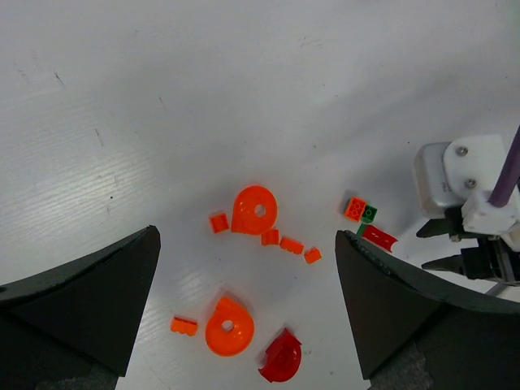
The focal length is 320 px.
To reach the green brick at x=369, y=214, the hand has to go right.
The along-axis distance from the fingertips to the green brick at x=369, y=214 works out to 13 centimetres.
